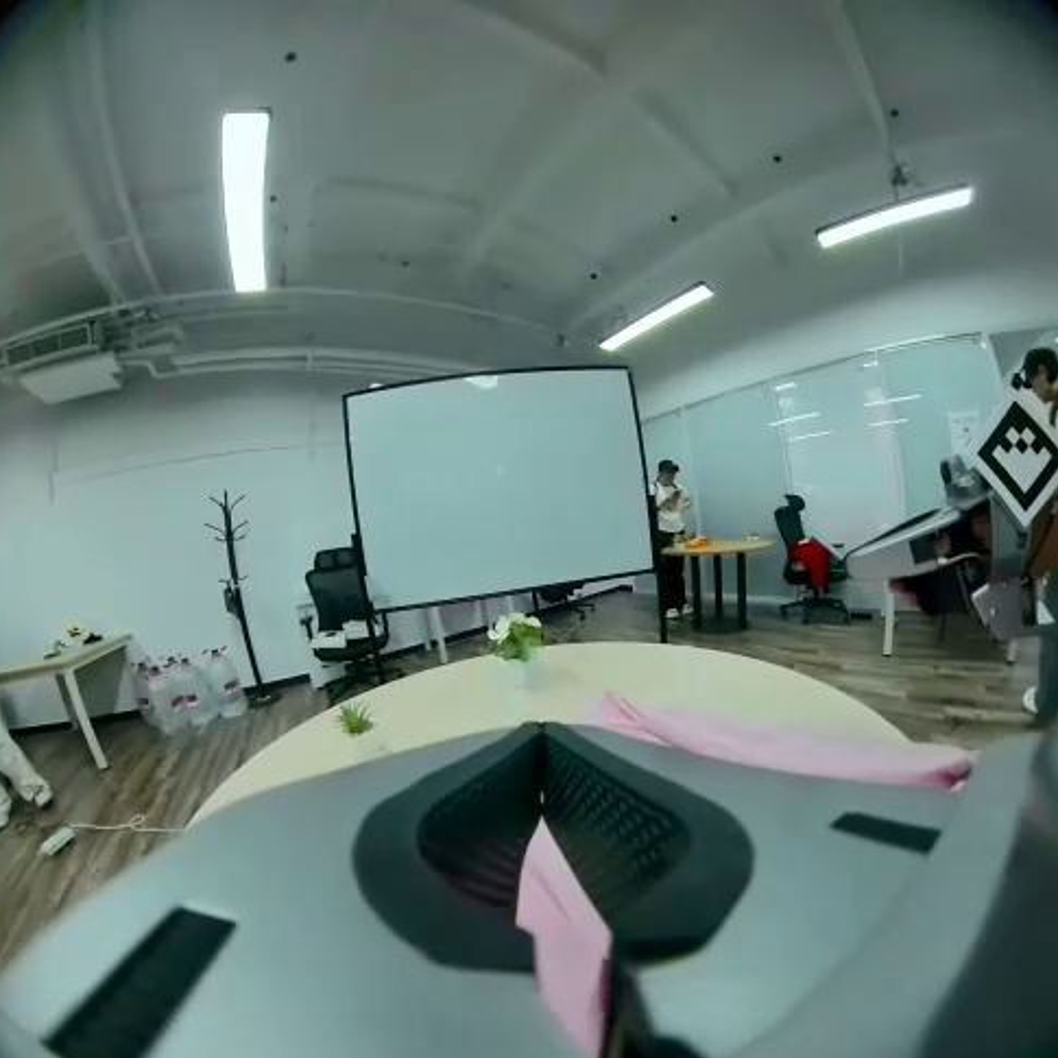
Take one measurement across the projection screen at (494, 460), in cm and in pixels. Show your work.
Physical size ≈ 89.6 cm
Opposite edges: (483, 373), (513, 594)
Size in the image = sqrt((513 - 483)^2 + (594 - 373)^2) = 223 px
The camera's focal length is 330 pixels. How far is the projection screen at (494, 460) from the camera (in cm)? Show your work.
Depth = focal length * physical size / size in the image = 330 * 89.6 / 223 = 132.6 cm
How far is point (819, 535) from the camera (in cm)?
247.8
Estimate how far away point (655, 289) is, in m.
2.690
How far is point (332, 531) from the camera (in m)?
2.652
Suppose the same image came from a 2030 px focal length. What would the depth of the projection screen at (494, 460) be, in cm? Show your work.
Depth = focal length * physical size / size in the image = 2030 * 89.6 / 223 = 815.6 cm
